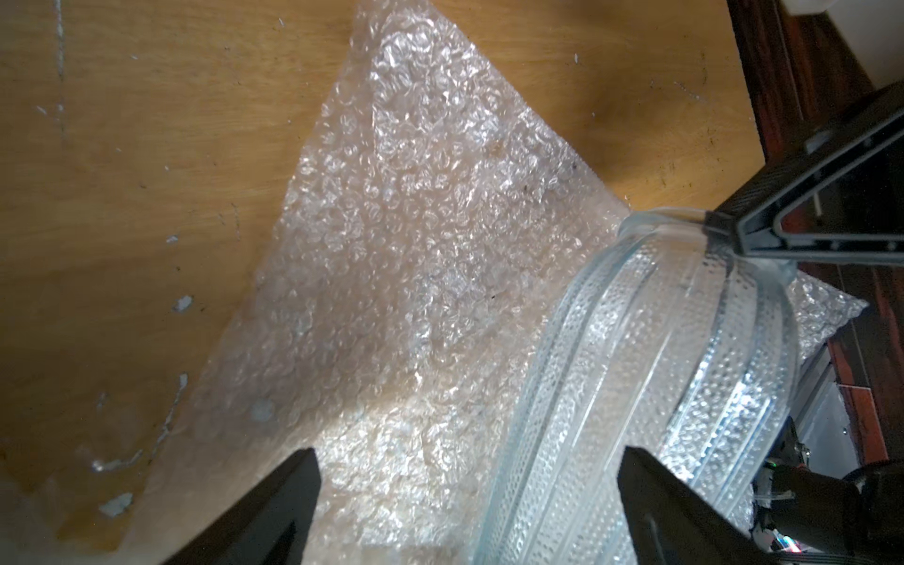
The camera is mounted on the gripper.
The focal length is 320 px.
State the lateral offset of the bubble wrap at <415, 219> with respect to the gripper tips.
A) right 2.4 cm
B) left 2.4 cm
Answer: B) left 2.4 cm
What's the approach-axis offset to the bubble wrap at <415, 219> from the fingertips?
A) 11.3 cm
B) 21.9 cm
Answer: A) 11.3 cm
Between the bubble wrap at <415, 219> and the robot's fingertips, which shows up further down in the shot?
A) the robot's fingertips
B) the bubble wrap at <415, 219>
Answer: A) the robot's fingertips
